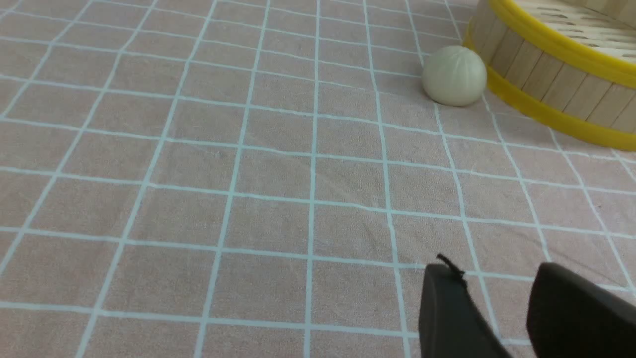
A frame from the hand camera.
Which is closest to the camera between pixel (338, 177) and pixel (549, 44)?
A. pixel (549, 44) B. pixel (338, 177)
B.
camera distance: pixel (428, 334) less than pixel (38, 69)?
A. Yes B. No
A.
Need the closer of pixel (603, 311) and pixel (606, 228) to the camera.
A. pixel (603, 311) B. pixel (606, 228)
A.
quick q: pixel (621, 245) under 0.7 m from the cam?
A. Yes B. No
A.
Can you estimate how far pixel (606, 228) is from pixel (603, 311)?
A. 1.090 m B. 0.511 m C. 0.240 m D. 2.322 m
C.
